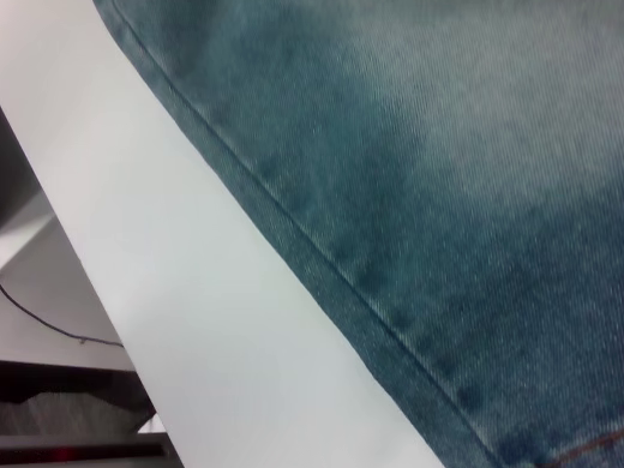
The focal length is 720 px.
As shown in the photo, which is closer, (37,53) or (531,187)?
(531,187)

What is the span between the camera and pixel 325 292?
0.258 meters

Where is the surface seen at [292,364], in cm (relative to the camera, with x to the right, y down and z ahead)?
(-0.7, 4.8, 26.4)

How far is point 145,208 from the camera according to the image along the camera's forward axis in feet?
1.053

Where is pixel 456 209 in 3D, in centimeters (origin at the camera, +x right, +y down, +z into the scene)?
(4.8, -0.8, 24.0)

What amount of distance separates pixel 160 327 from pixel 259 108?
9.9cm

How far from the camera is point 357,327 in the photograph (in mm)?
248

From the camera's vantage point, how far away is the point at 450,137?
24.8cm

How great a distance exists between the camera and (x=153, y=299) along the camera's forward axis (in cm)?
30.7

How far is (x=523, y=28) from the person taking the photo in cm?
24.3

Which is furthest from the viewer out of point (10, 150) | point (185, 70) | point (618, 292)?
point (10, 150)

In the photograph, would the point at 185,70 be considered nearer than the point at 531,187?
No

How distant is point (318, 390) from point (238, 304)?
0.050m

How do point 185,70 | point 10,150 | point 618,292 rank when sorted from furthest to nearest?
point 10,150 > point 185,70 > point 618,292

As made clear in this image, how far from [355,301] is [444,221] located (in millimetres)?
41

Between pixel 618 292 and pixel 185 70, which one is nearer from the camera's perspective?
pixel 618 292

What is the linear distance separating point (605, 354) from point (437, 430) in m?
0.055

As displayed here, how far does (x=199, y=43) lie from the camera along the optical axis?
12.47 inches

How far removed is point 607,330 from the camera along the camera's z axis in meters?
0.209

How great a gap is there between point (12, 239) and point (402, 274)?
483 mm

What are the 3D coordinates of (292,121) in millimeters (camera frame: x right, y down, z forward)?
(-8, -43, 282)

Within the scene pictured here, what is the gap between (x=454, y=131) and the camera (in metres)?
0.247

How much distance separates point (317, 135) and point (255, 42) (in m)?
0.056
